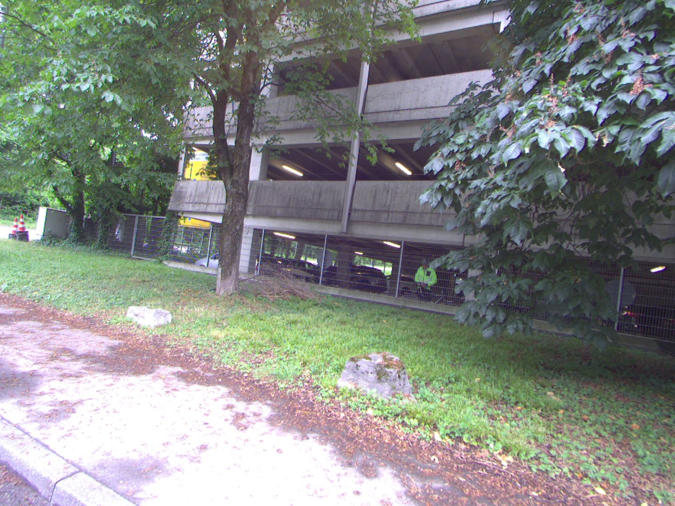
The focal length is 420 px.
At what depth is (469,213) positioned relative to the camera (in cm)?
510

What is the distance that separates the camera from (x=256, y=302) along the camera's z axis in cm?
860

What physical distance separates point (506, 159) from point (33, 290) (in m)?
8.58

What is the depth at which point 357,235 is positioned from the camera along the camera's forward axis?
12.6 meters

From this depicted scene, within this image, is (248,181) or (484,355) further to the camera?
(248,181)

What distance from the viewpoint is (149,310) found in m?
6.22

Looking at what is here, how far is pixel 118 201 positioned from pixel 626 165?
18509mm

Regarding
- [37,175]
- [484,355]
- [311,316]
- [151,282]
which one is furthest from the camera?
[37,175]

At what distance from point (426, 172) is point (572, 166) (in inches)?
64.5

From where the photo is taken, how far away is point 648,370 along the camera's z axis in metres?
6.12

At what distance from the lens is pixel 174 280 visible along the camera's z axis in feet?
35.6

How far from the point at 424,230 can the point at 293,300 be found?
4.52 metres

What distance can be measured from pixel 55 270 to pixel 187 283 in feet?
11.0

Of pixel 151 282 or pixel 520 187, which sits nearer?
pixel 520 187

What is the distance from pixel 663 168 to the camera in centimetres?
251

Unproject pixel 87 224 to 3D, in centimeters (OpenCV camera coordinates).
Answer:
(-1281, -138, 2071)

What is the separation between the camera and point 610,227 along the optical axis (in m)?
5.12

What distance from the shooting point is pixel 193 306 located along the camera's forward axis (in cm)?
768

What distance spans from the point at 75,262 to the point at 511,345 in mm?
12866

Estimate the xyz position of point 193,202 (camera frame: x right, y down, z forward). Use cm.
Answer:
(-558, -190, 1592)

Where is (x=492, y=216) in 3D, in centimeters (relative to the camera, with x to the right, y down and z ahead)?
(135, -30, 374)

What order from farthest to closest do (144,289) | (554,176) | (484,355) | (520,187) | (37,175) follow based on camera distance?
1. (37,175)
2. (144,289)
3. (484,355)
4. (520,187)
5. (554,176)
